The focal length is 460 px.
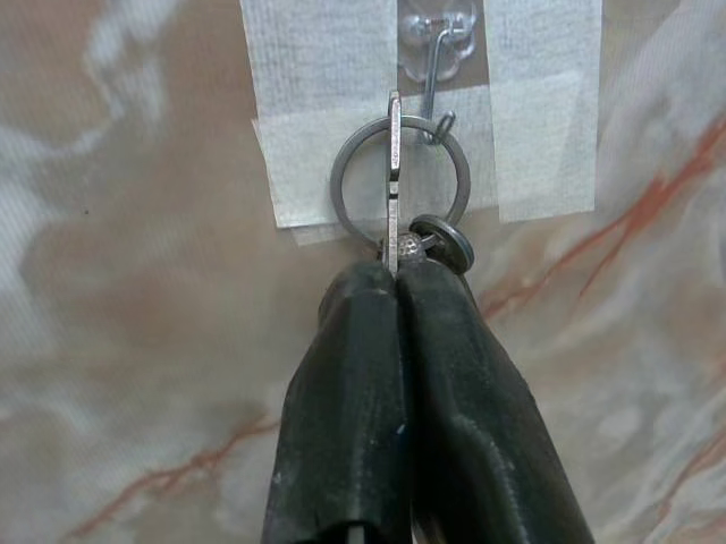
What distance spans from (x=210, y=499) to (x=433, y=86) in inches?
6.30

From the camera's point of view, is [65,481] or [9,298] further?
[65,481]

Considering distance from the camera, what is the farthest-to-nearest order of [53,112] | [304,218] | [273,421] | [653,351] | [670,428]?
[670,428] > [653,351] > [273,421] > [304,218] > [53,112]

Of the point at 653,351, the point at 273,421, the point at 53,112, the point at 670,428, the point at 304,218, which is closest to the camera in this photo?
the point at 53,112

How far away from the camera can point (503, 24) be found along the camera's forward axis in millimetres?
121

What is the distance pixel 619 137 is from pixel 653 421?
15.5cm

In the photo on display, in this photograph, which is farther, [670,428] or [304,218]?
[670,428]

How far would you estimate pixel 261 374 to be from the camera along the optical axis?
149mm

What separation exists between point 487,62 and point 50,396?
15.6 centimetres

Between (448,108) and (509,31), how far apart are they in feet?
0.083

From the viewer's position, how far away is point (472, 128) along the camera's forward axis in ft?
0.430

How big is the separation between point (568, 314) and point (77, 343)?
0.167 m

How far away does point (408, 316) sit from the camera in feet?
0.244

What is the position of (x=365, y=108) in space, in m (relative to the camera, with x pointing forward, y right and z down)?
(0.121, 0.001, -0.041)

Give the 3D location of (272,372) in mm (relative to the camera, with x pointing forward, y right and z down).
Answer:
(150, -30, 35)

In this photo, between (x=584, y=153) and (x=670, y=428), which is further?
(x=670, y=428)

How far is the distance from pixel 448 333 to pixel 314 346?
0.021 metres

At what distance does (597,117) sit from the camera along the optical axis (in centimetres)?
14.1

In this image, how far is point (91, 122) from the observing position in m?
0.107

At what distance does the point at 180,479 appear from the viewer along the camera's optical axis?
0.159 metres

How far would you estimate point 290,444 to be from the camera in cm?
6.1

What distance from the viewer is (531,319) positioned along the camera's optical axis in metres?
0.171

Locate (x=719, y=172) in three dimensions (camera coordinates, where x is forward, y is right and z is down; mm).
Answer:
(167, 130, -33)
